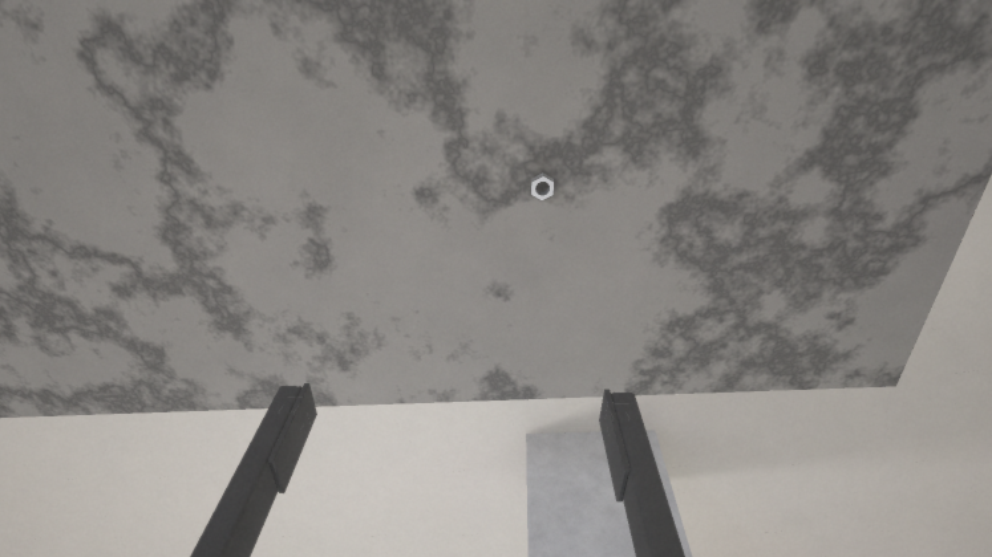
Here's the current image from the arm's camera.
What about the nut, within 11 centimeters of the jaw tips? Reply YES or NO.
NO
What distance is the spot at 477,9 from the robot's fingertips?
21.9 centimeters
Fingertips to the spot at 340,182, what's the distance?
22.5 centimeters
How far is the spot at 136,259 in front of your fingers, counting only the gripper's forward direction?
21.1 centimeters
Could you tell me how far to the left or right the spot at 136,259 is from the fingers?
left 23.9 centimeters
